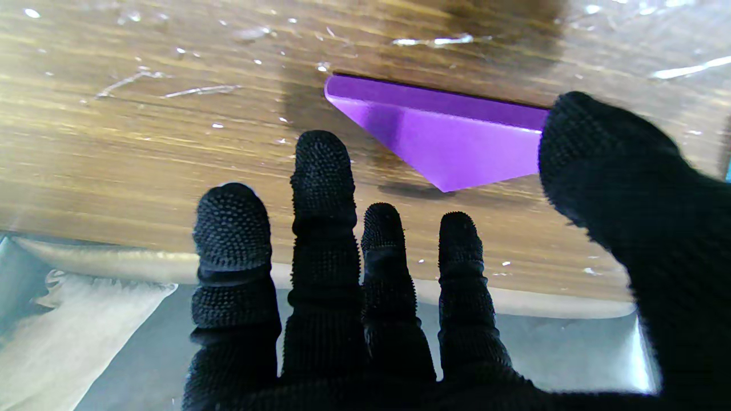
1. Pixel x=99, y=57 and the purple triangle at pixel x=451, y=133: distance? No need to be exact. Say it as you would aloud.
four inches
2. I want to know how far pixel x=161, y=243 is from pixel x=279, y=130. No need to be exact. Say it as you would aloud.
eleven inches
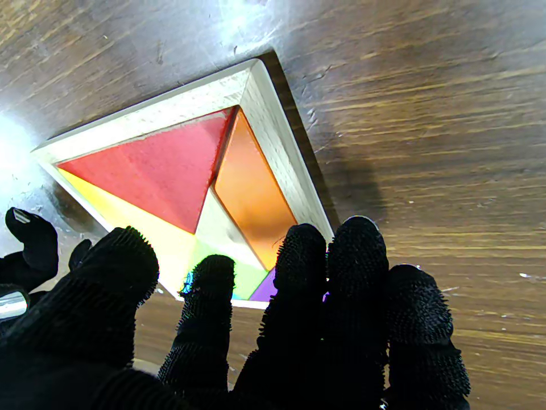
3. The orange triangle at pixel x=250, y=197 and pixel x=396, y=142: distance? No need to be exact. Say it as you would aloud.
three inches
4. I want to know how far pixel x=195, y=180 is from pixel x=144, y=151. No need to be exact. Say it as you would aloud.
one inch
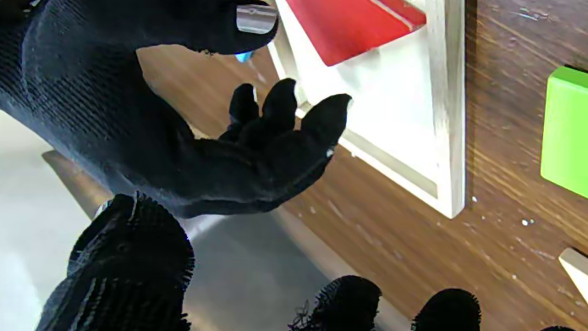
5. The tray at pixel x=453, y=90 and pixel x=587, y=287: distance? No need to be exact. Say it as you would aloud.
five inches
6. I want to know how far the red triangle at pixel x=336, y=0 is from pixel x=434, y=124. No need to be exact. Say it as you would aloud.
three inches
